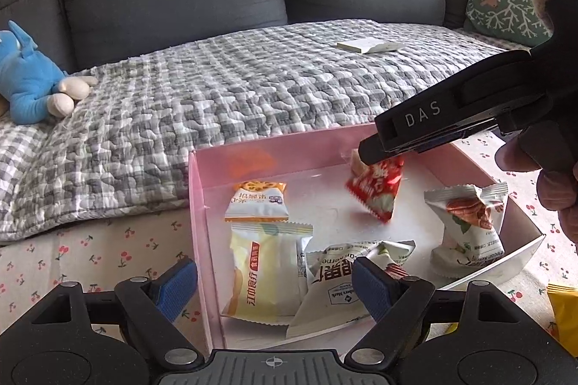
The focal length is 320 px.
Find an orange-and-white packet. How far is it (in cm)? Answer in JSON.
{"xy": [256, 200], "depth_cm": 26.4}
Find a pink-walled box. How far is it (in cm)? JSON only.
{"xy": [311, 162], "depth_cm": 32.5}
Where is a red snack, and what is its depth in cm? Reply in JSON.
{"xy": [375, 187], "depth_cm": 25.8}
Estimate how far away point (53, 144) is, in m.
0.35
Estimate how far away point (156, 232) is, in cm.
28.6
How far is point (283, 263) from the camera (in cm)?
21.8
